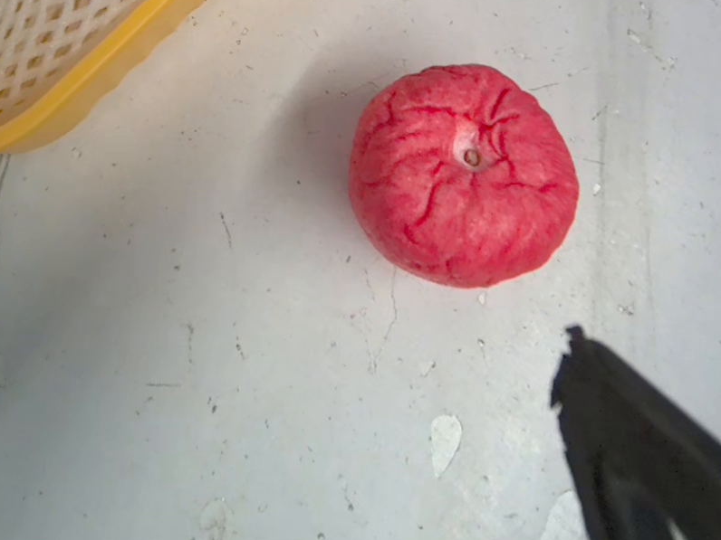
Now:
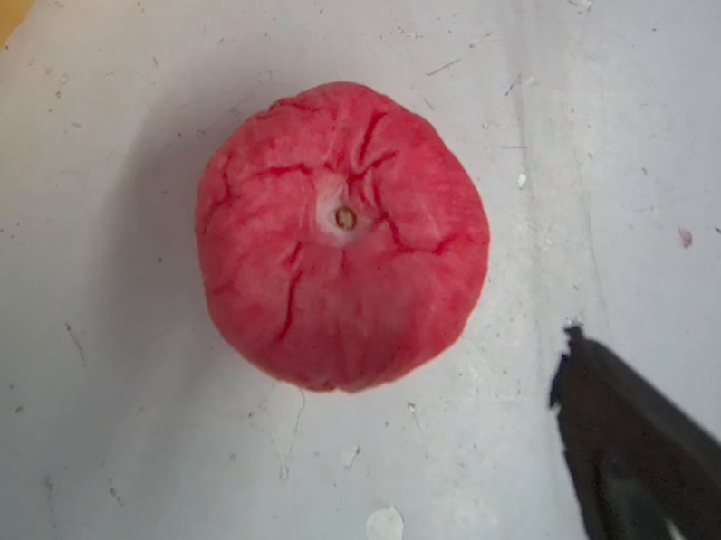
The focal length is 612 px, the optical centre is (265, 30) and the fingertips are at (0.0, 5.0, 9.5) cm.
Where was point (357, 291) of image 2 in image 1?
[481, 200]
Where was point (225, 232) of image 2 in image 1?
[387, 143]
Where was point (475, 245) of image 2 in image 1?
[569, 196]
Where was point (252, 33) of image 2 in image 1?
[394, 28]
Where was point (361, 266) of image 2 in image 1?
[486, 185]
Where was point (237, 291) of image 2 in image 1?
[393, 183]
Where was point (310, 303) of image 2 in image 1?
[445, 201]
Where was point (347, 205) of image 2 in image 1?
[476, 147]
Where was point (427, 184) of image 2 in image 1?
[540, 142]
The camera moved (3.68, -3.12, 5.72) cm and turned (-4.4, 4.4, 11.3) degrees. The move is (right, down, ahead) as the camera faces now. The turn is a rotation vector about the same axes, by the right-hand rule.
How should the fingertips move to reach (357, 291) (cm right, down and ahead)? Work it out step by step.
Match in image 1: (481, 200)
Lens distortion: small
With the camera's turn undone = (481, 200) rotated by (4.4, -4.4, -11.3) degrees = (450, 108)
Shift in y = 108 − 291 = -183 px
Pixels from centre = 108 − 30 = 78 px
Depth = (focal length × move down − pixels from centre × move ahead) ÷ shift = (612 × (-3.12) − 78 × 5.72) ÷ (-183) = (-1909.44 − 446.16) ÷ (-183) = -2355.6 ÷ (-183) = 12.9 cm
Right of the camera ≈ 1.9 cm
Down from the camera ≈ 5.2 cm
Offset = (right, down, depth) − fingertips = (1.9, 5.2, 12.9) − (0.0, 5.0, 9.5) = (1.9, 0.2, 3.4) cm
Is that point where the fingertips would close? no
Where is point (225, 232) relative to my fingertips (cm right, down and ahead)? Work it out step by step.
Match in image 1: (387, 143)
Lens distortion: small
With the camera's turn undone = (387, 143) rotated by (4.4, -4.4, -11.3) degrees = (353, 73)
Shift in y = 73 − 232 = -159 px
Pixels from centre = 73 − 30 = 43 px
Depth = (focal length × move down − pixels from centre × move ahead) ÷ shift = (612 × (-3.12) − 43 × 5.72) ÷ (-159) = (-1909.44 − 245.96) ÷ (-159) = -2155.4 ÷ (-159) = 13.6 cm
Right of the camera ≈ -0.9 cm
Down from the camera ≈ 4.2 cm
Offset = (right, down, depth) − fingertips = (-0.9, 4.2, 13.6) − (0.0, 5.0, 9.5) = (-0.9, -0.8, 4.1) cm
Is that point where the fingertips would close? no
